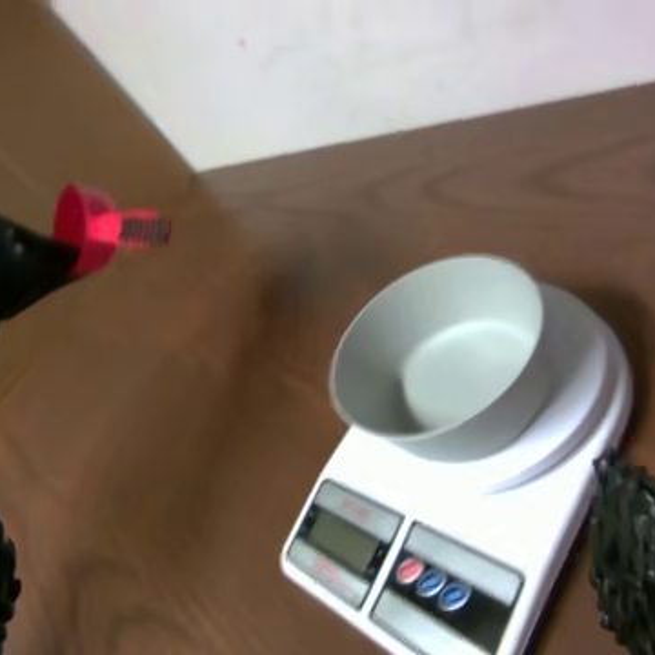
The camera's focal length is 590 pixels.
How far does the scale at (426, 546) lie from the point of view of this shot?
(1) 66.4 cm
(2) 30.4 cm
2
As seen by the hand camera, should the hand move up or down to line up on the scale?
(1) up
(2) down
2
If I wanted my jaws lined up with the scale, how far would I slide sideways?
(1) right by 7.4 cm
(2) left by 7.4 cm
1
